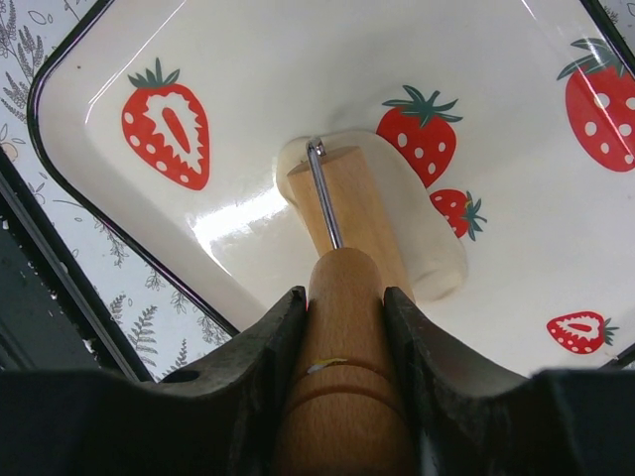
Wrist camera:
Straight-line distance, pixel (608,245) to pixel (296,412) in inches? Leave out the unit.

9.7

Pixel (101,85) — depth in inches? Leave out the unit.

9.3

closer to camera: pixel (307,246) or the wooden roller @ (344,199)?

wooden roller @ (344,199)

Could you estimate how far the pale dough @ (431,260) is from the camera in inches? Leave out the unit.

10.1

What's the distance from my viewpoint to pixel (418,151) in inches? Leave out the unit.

9.4

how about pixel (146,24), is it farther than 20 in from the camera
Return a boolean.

False

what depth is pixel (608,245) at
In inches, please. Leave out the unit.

9.9

